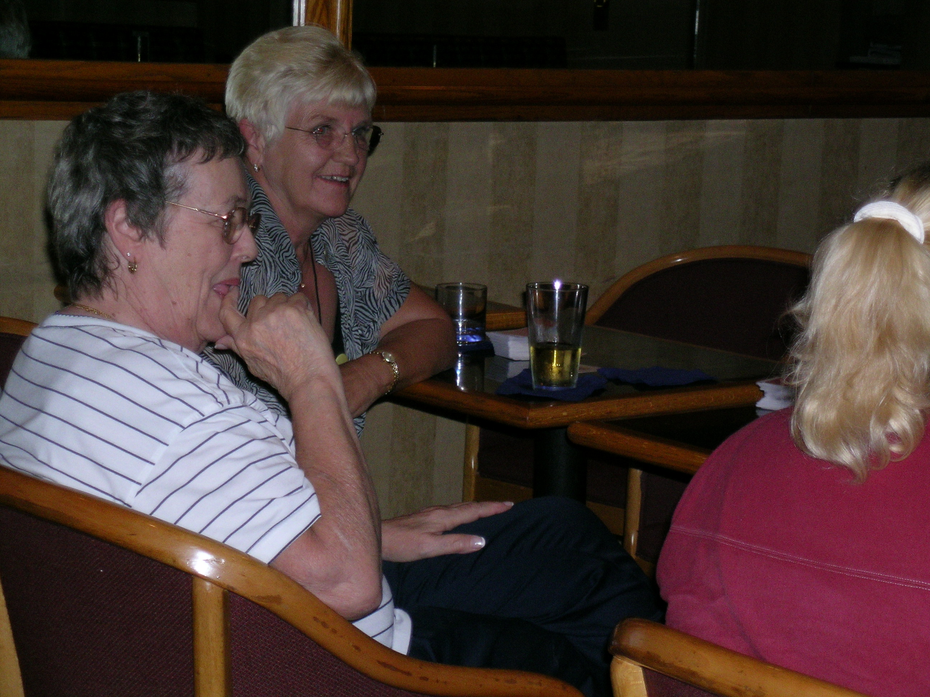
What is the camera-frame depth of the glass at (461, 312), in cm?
410.4
